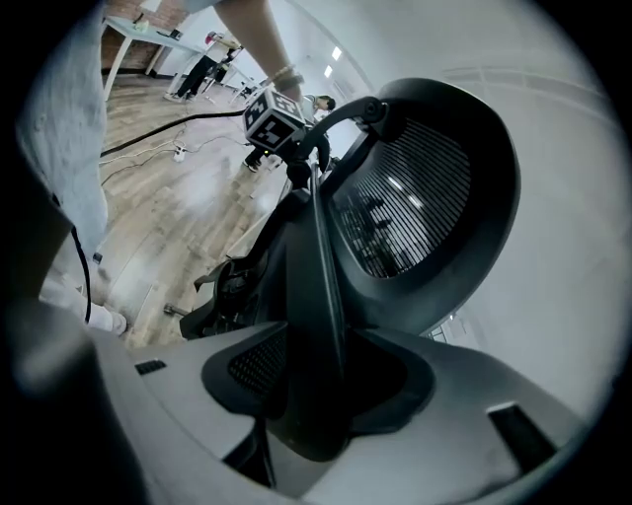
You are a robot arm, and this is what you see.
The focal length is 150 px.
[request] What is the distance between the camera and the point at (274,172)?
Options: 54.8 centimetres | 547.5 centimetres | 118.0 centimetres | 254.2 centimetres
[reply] 254.2 centimetres
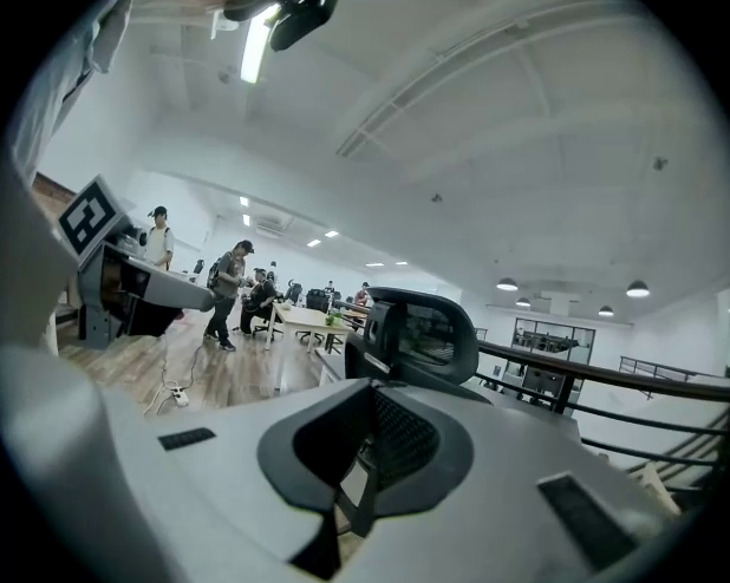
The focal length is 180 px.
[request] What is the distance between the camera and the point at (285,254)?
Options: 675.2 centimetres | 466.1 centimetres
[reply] 466.1 centimetres
